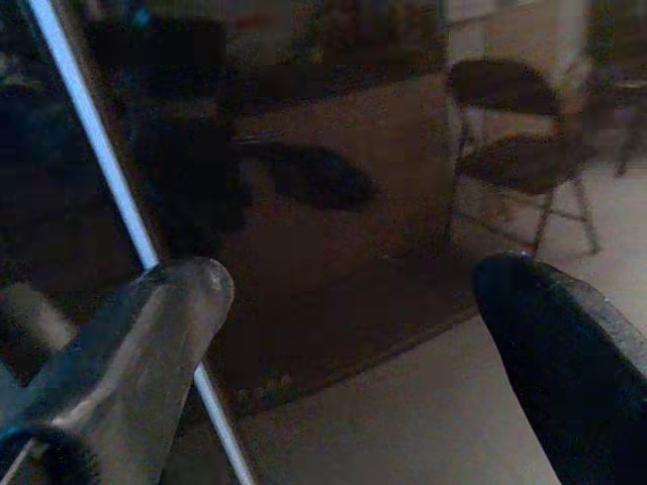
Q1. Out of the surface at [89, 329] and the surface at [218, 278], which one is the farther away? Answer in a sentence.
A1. The surface at [218, 278] is further.

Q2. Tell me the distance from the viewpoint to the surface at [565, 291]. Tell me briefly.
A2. Depth: 7.2 centimeters.

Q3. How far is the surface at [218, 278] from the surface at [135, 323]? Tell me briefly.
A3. approx 3.4 centimeters

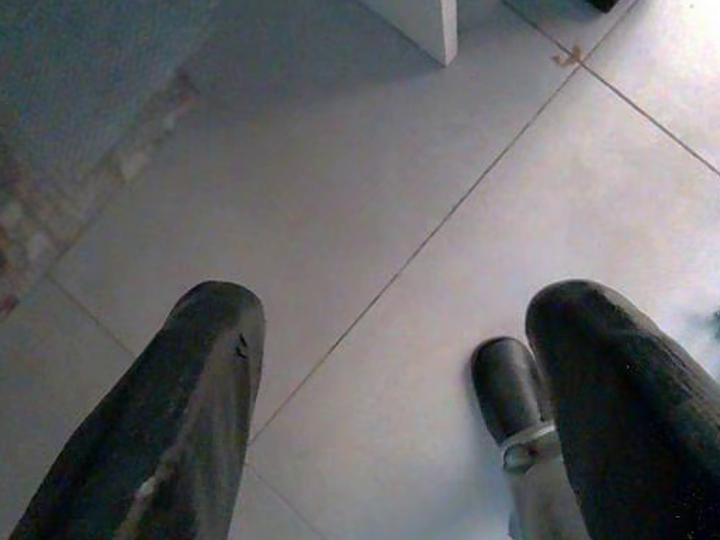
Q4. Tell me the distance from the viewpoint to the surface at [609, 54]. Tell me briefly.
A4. Depth: 60.2 centimeters.

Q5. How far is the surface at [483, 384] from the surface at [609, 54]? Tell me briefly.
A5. approx 37.0 centimeters

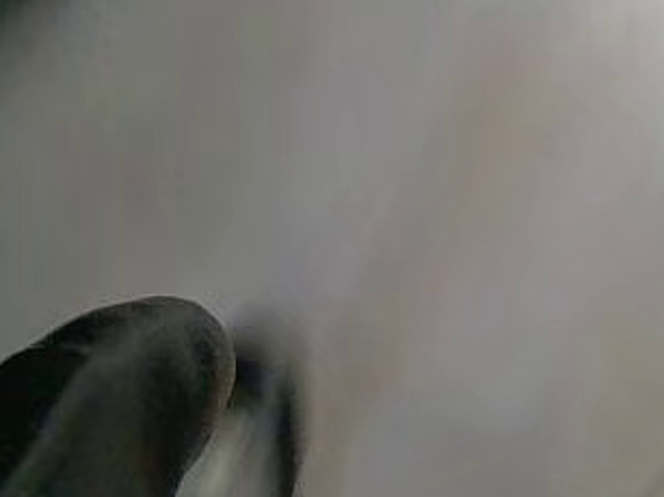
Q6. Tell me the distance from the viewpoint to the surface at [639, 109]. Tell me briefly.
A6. Depth: 59.3 centimeters.

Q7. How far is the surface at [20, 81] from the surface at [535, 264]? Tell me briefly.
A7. approx 52.7 centimeters

